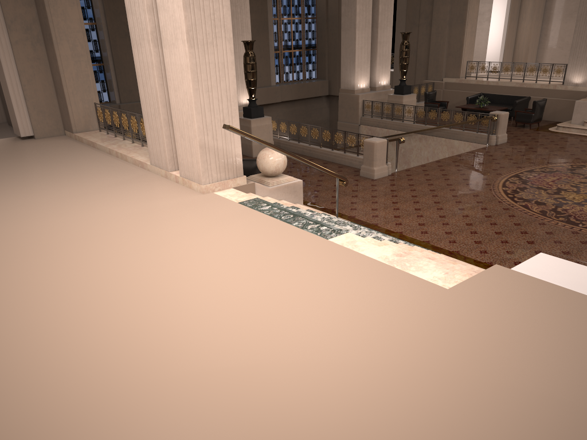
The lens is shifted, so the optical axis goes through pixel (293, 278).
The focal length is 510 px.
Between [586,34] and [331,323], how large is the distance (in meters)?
16.1

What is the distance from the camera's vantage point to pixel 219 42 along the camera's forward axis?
6.62 metres

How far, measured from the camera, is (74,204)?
6.97m

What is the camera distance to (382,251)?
17.1 feet

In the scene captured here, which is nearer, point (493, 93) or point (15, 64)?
point (15, 64)

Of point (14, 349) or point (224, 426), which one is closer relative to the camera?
point (224, 426)

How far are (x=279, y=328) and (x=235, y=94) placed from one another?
432cm

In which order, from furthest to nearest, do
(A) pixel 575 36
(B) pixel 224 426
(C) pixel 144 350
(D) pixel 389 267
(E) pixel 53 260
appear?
(A) pixel 575 36 → (E) pixel 53 260 → (D) pixel 389 267 → (C) pixel 144 350 → (B) pixel 224 426

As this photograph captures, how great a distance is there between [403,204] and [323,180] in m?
2.31

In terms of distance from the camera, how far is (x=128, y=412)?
10.3 ft

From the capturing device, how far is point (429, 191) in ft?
33.4

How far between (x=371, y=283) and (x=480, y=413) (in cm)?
178

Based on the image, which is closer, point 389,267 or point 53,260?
point 389,267

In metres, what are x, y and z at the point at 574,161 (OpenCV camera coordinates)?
(6.64, -2.76, 11.96)

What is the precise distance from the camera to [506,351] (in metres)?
3.58

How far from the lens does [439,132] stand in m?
14.9

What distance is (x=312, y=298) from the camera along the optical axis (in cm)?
437

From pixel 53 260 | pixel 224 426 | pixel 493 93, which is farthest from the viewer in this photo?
pixel 493 93

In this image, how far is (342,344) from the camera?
3726mm

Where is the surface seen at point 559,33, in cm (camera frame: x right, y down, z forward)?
(1107, -1019, 2103)

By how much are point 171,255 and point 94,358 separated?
1826 millimetres

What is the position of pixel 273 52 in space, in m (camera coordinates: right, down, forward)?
(-0.90, -9.91, 22.23)

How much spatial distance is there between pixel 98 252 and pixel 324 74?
2157 centimetres
